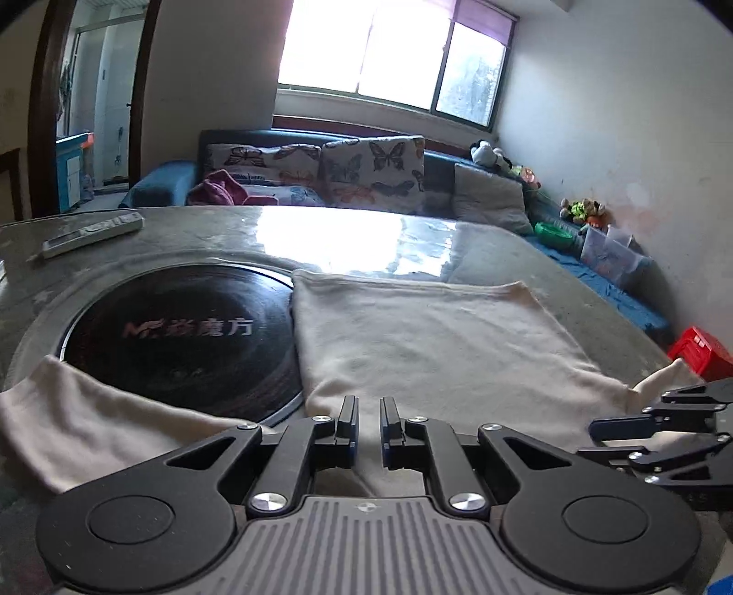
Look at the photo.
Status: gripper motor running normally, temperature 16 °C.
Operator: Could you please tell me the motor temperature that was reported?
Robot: The reported motor temperature is 16 °C.
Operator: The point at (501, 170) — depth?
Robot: 2.135 m.
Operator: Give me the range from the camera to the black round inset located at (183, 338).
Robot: 0.239 m.
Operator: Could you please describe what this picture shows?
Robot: A black gripper is in front of a table with a cream garment spread over it beside a round black inset, with a blue sofa, patterned cushions and a bright window behind.
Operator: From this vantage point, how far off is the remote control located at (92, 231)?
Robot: 0.333 m.
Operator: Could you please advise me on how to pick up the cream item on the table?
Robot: Pinch a raised fold or edge gently between the fingers and lift it slowly so that it doesn't snag.
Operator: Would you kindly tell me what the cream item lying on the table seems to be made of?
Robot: Soft woven or knitted fabric.
